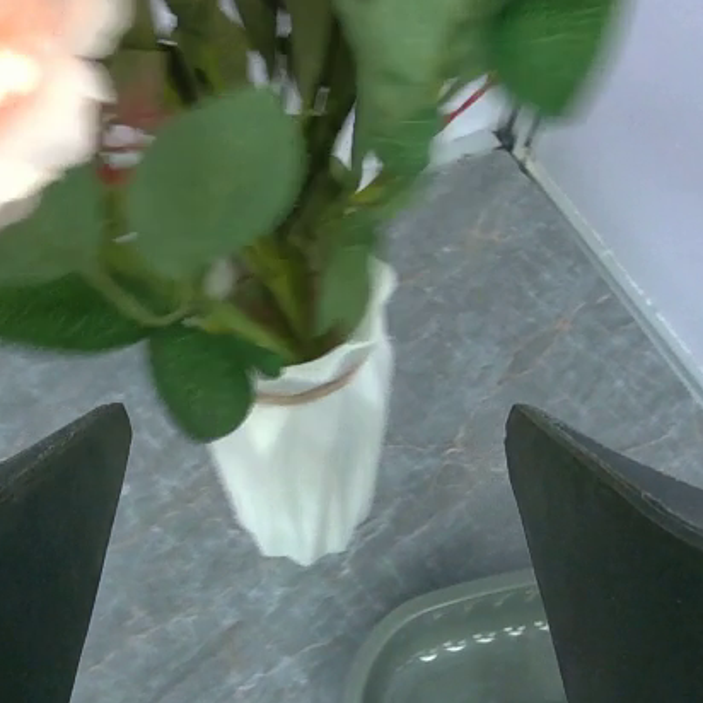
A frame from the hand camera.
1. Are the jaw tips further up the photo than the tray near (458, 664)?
Yes
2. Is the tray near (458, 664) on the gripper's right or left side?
right
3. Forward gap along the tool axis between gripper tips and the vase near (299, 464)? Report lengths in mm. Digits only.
40
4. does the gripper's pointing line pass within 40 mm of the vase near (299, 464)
No
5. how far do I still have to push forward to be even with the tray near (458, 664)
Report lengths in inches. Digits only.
0.6
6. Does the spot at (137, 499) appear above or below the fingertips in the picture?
Below
